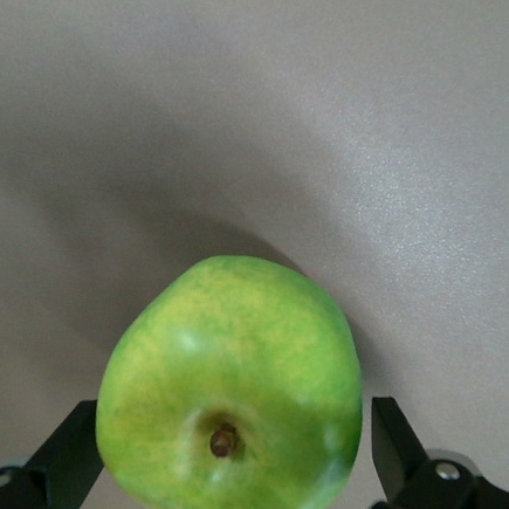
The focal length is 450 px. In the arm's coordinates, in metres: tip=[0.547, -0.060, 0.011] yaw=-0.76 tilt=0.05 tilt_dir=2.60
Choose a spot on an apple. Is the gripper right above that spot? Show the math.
Apple: at (232, 346)
Spot straight below the gripper: (238, 406)
Error right in the image ≈ 0.004 m
Error up in the image ≈ 0.038 m
Image right, in the arm's axes = (cos(yaw), sin(yaw)) = (cos(-0.76), sin(-0.76)) = (0.725, -0.689)
Image up, in the arm's axes = (-sin(yaw), cos(yaw)) = (0.689, 0.725)
Move = error right × image right + error up × image up = 0.004 × (0.725, -0.689) + 0.038 × (0.689, 0.725) = (0.029, 0.025) m
Target = tip + move = (0.547, -0.060) + (0.029, 0.025) = (0.576, -0.035) m
Distance to move = √(0.029² + 0.025²) = 0.038 m
Lined up (within 0.02 m)? 0.038 ≥ 0.02, so no
